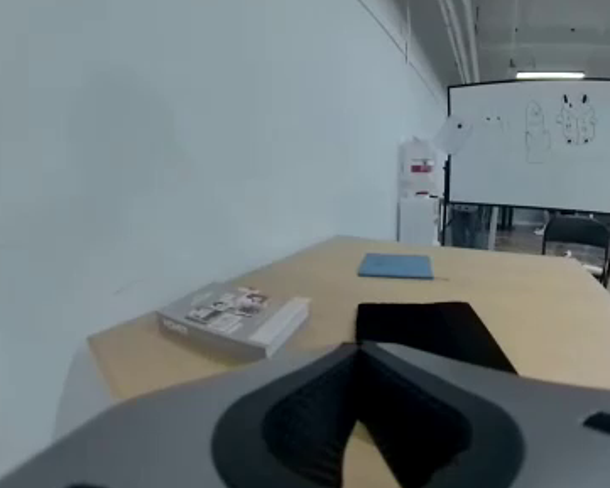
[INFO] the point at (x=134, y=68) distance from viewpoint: 43.1 centimeters
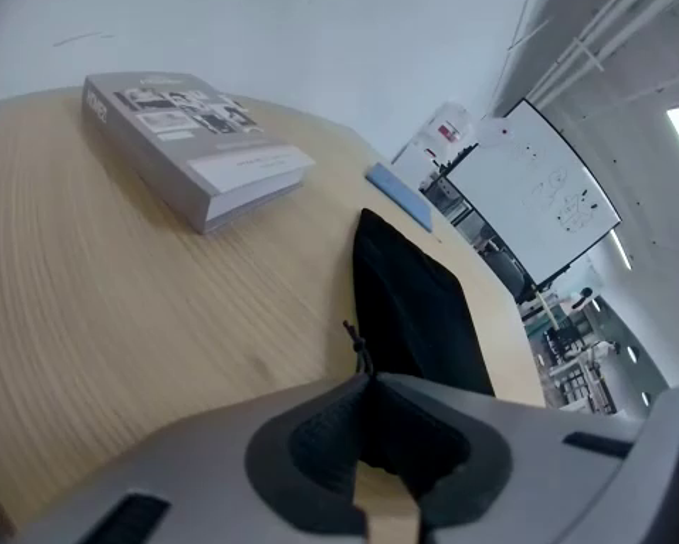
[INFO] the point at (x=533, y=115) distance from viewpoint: 89.5 centimeters
